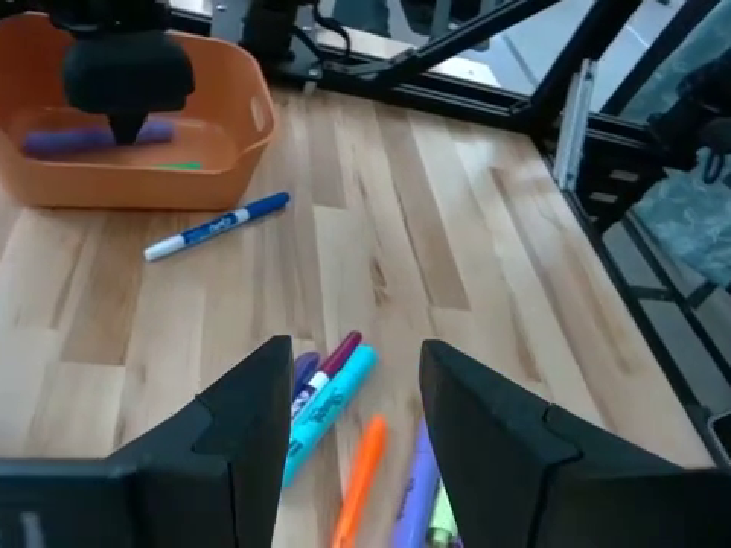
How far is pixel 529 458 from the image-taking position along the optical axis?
6.7 cm

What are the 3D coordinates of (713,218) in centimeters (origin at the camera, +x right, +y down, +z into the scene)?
(149.4, -23.9, 225.4)

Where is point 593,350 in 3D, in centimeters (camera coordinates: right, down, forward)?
(19.9, 6.8, 45.1)

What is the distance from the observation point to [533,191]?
23.49 inches

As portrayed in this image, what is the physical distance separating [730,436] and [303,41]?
0.559 m

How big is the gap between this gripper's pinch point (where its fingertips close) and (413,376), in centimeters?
26.2

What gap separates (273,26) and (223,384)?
0.531 meters

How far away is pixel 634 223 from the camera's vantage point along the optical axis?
2.556 meters

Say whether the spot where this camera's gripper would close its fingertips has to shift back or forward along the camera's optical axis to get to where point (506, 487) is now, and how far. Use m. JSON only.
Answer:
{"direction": "back", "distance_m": 0.038}

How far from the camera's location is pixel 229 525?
53mm

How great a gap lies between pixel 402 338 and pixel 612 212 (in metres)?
0.570

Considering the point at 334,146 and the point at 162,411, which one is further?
the point at 334,146

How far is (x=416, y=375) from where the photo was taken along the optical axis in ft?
1.200

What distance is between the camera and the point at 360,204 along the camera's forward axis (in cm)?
47.0

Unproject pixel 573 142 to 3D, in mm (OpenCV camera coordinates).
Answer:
(249, -159, 620)

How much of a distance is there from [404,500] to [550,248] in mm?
330

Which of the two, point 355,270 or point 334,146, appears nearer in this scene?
point 355,270

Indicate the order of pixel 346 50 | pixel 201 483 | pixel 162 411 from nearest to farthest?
1. pixel 201 483
2. pixel 162 411
3. pixel 346 50

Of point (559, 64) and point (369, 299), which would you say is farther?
point (559, 64)

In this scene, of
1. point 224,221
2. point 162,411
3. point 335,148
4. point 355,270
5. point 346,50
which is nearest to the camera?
point 162,411

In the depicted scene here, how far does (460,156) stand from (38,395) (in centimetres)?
48.9

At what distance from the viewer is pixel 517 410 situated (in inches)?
2.96

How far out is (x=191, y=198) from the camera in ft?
1.210

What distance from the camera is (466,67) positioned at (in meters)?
0.738

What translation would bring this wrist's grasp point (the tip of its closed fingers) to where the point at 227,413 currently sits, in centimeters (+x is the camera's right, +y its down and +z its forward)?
(-2.0, 0.0, -4.2)

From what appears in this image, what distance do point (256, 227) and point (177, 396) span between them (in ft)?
0.531

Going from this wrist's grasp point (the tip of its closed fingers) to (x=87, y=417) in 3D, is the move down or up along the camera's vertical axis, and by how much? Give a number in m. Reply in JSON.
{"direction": "down", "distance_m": 0.061}
